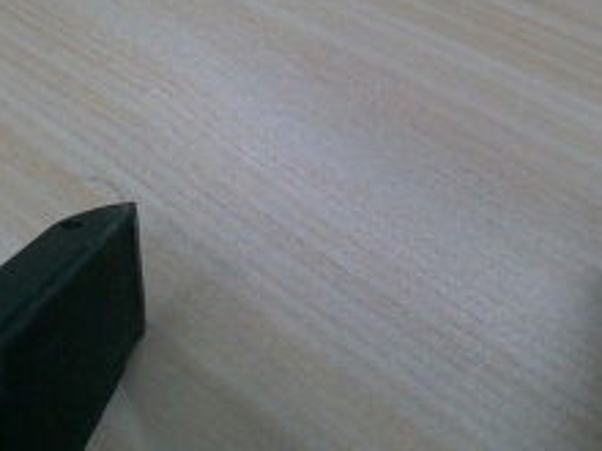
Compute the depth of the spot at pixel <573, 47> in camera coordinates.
12.5 centimeters

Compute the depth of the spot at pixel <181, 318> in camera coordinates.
10.5 centimeters

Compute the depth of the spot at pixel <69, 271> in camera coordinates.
6.7 centimeters

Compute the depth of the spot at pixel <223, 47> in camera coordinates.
13.0 centimeters

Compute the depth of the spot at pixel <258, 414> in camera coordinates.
9.8 centimeters

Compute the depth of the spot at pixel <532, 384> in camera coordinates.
9.7 centimeters

